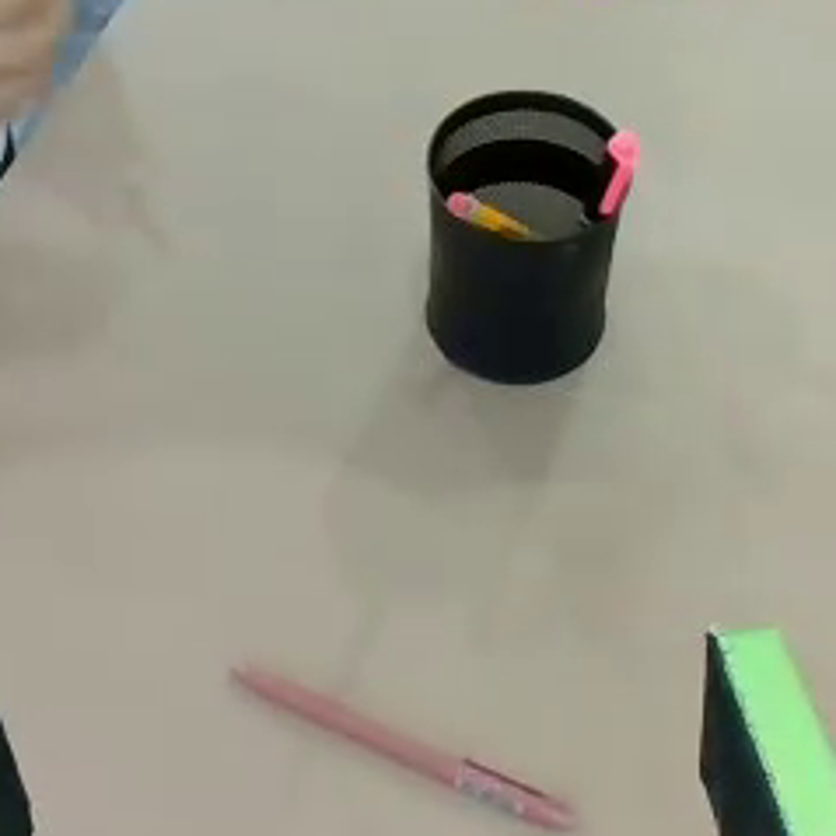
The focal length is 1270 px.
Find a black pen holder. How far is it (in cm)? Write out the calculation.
Position in the image: (515, 306)
Endpoints: (522, 92), (522, 383)
Span in pixels = 383 − 92 = 291 px
Physical span ≈ 12.5 cm
Distance = focal length × physical span ÷ span in pixels = 1270 × 12.5 ÷ 291 = 54.6 cm
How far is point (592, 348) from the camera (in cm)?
56.3
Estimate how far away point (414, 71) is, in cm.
67.7
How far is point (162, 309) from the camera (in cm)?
59.5
